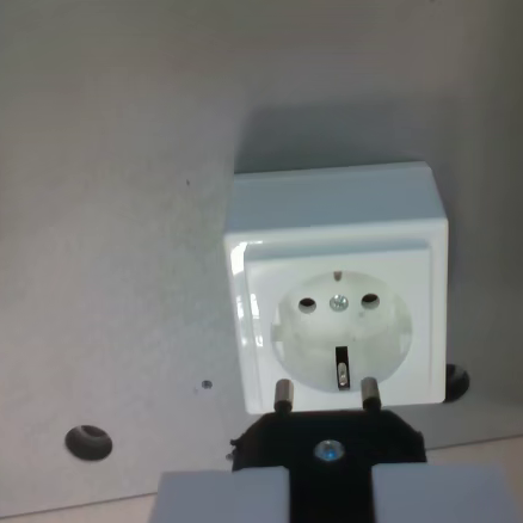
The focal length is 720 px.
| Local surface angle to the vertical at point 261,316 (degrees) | 84 |
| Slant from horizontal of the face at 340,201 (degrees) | 87 |
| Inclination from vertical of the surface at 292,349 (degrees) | 25 |
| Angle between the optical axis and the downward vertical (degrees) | 26 |
